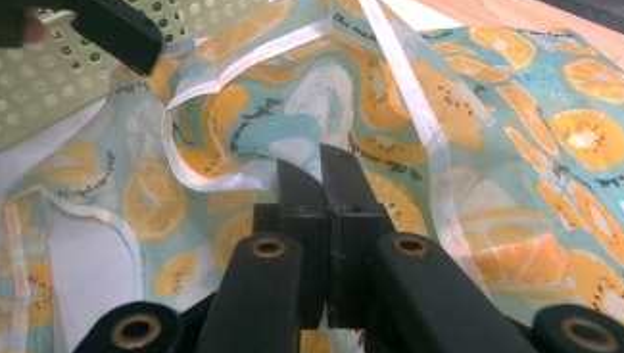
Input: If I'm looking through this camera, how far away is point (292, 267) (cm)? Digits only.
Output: 6.7
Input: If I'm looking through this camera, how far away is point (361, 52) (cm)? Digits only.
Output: 16.0
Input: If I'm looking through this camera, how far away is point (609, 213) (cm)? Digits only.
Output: 24.0
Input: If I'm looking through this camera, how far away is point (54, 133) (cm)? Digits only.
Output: 31.3
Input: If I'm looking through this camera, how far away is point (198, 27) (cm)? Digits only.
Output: 35.0
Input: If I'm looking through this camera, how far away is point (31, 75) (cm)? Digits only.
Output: 27.7
